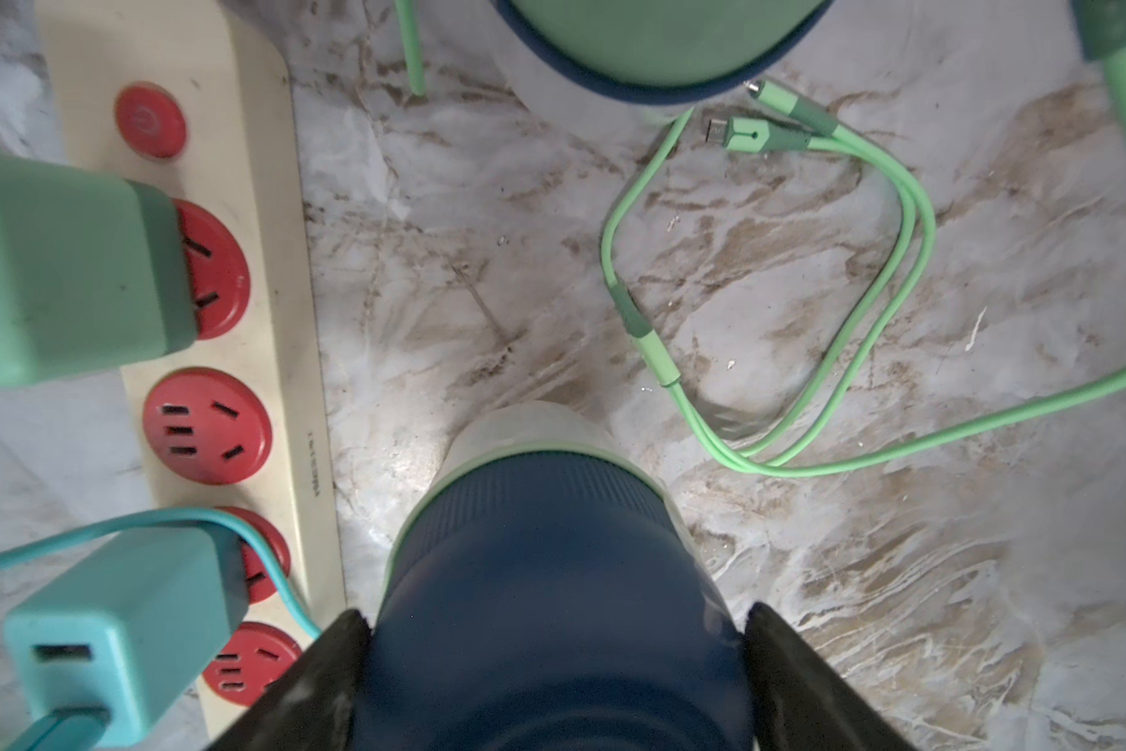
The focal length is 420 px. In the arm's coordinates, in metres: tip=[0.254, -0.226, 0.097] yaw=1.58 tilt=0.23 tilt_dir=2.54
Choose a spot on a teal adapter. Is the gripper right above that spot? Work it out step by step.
Teal adapter: at (120, 624)
Going straight down, the gripper lands at: (529, 457)
Gap right in the picture ≈ -0.101 m
Gap up in the picture ≈ -0.001 m
Picture right, in the arm's axes = (cos(yaw), sin(yaw)) = (cos(1.58), sin(1.58)) = (-0.009, 1.000)
Picture up, in the arm's axes = (-sin(yaw), cos(yaw)) = (-1.000, -0.009)
Move = gap right · picture right + gap up · picture up = -0.101 · (-0.009, 1.000) + (-0.001) · (-1.000, -0.009) = (0.002, -0.101) m
Goal = tip + move = (0.254, -0.226) + (0.002, -0.101) = (0.256, -0.327) m
Distance to move = √(0.002² + (-0.101)²) = 0.101 m
Lined up (within 0.02 m)? 0.101 ≥ 0.02, so no
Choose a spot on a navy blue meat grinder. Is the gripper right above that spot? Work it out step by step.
Navy blue meat grinder: at (549, 552)
Going straight down, the gripper lands at: (529, 457)
Gap right in the picture ≈ -0.003 m
Gap up in the picture ≈ 0.027 m (measured in the arm's xy plane; from this camera angle, the point appears below the landing spot)
Picture right, in the arm's axes = (cos(yaw), sin(yaw)) = (cos(1.58), sin(1.58)) = (-0.009, 1.000)
Picture up, in the arm's axes = (-sin(yaw), cos(yaw)) = (-1.000, -0.009)
Move = gap right · picture right + gap up · picture up = -0.003 · (-0.009, 1.000) + 0.027 · (-1.000, -0.009) = (-0.027, -0.003) m
Goal = tip + move = (0.254, -0.226) + (-0.027, -0.003) = (0.227, -0.229) m
Distance to move = √((-0.027)² + (-0.003)²) = 0.027 m
Lined up (within 0.02 m)? 0.027 ≥ 0.02, so no
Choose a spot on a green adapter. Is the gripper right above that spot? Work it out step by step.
Green adapter: at (60, 274)
Going straight down, the gripper lands at: (529, 457)
Gap right in the picture ≈ -0.097 m
Gap up in the picture ≈ 0.073 m
Picture right, in the arm's axes = (cos(yaw), sin(yaw)) = (cos(1.58), sin(1.58)) = (-0.009, 1.000)
Picture up, in the arm's axes = (-sin(yaw), cos(yaw)) = (-1.000, -0.009)
Move = gap right · picture right + gap up · picture up = -0.097 · (-0.009, 1.000) + 0.073 · (-1.000, -0.009) = (-0.072, -0.098) m
Goal = tip + move = (0.254, -0.226) + (-0.072, -0.098) = (0.182, -0.324) m
Distance to move = √((-0.072)² + (-0.098)²) = 0.122 m
Lined up (within 0.02 m)? 0.122 ≥ 0.02, so no
